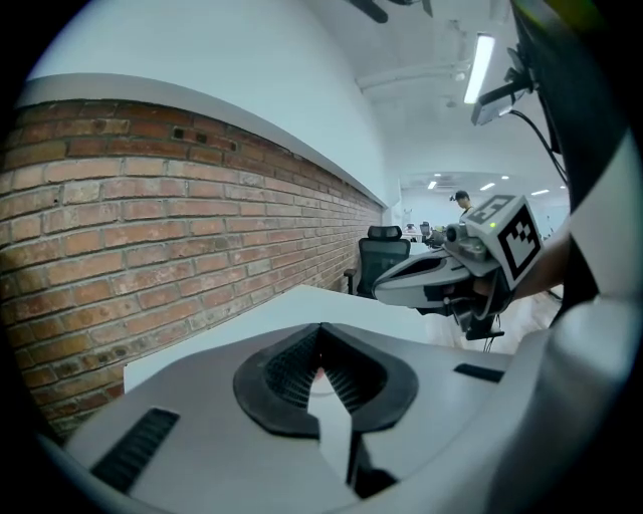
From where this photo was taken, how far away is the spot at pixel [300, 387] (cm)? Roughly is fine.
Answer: Around 8 cm.
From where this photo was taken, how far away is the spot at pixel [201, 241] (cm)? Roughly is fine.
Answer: I'd say 39 cm.
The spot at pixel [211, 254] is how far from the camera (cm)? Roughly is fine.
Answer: It's 42 cm away.
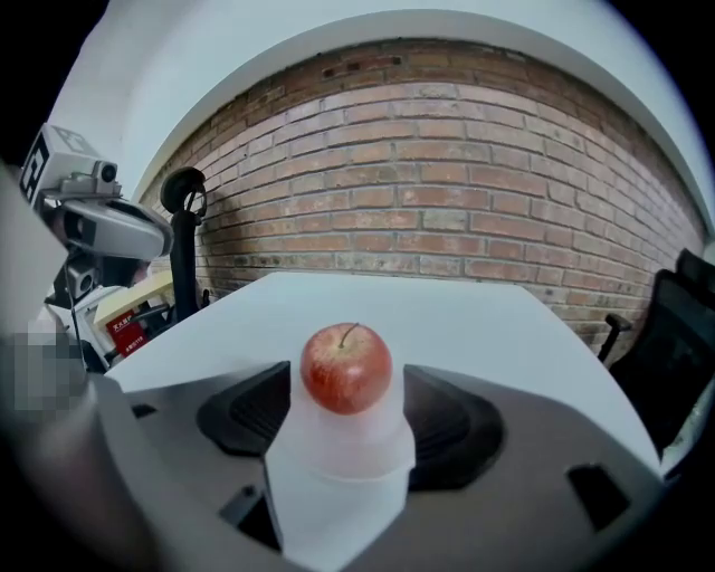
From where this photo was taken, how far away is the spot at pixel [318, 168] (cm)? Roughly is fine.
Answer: Around 42 cm.
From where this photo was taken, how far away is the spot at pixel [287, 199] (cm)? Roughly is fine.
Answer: I'd say 48 cm.
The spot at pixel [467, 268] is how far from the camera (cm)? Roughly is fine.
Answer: It's 41 cm away.
